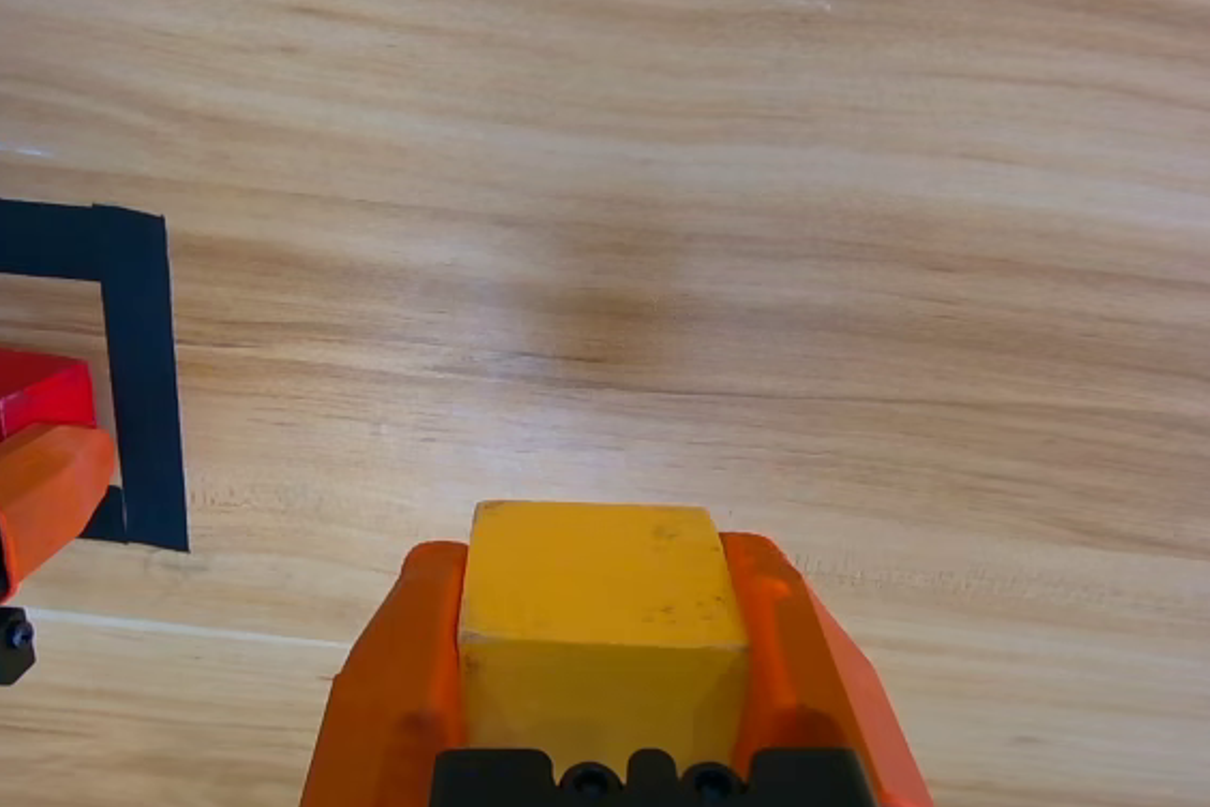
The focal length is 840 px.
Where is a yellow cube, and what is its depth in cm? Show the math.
Position in the image: (601, 621)
Opposite edges: (460, 639), (745, 639)
Size in the image = 745 - 460 = 285 px
Physical size ≈ 4.0 cm
Depth = focal length × physical size / size in the image = 840 × 4.0 / 285 = 11.8 cm
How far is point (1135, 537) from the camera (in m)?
0.253
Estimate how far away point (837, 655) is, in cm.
11.0
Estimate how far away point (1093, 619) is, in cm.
26.5
